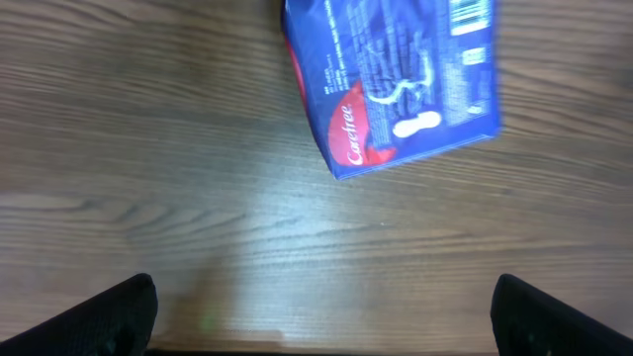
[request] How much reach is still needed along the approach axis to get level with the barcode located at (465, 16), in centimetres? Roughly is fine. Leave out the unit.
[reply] 13
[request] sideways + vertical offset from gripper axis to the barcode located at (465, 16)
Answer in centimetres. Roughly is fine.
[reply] right by 8; up by 8
